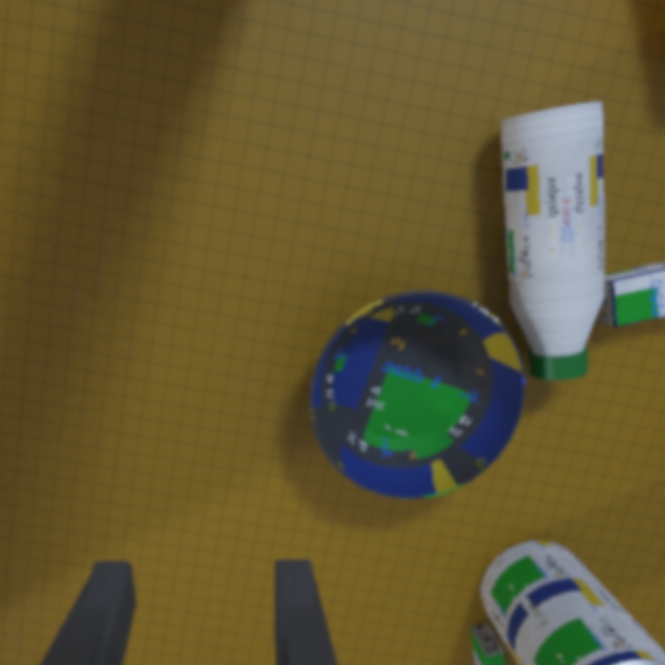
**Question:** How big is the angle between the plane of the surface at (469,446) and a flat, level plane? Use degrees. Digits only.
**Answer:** 62

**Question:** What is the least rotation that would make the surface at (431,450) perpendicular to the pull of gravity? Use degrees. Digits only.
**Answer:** 51

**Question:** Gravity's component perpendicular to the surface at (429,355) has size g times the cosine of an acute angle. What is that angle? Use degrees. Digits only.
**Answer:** 0

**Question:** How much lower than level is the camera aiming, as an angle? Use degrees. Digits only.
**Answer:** 77

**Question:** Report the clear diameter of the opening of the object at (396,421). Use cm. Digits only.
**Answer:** 11

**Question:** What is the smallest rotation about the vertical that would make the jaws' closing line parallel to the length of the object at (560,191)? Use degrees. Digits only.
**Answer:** 81

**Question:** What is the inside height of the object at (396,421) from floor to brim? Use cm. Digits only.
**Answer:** 4

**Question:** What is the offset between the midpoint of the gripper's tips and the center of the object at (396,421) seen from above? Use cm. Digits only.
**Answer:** 11

